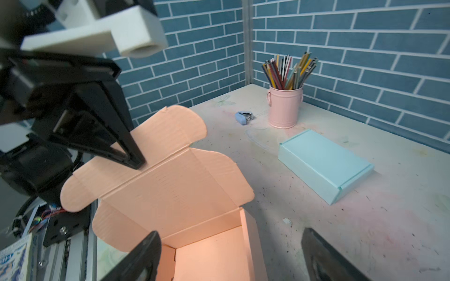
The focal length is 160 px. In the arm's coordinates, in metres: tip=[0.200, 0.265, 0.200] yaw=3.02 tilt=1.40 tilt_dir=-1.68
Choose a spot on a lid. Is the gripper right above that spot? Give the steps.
Lid: at (170, 185)
Going straight down, the gripper lands: below the picture
Gap right in the picture ≈ -0.068 m
Gap up in the picture ≈ 0.075 m
Picture right, in the arm's axes = (cos(yaw), sin(yaw)) = (cos(3.02), sin(3.02)) = (-0.993, 0.121)
Picture up, in the arm's axes = (-sin(yaw), cos(yaw)) = (-0.121, -0.993)
Move = gap right × picture right + gap up × picture up = -0.068 × (-0.993, 0.121) + 0.075 × (-0.121, -0.993) = (0.058, -0.083) m
Goal = tip + move = (0.200, 0.265) + (0.058, -0.083) = (0.258, 0.182) m
Length of the move = √(0.058² + (-0.083)²) = 0.101 m
Lined up (within 0.02 m)? 0.101 ≥ 0.02, so no
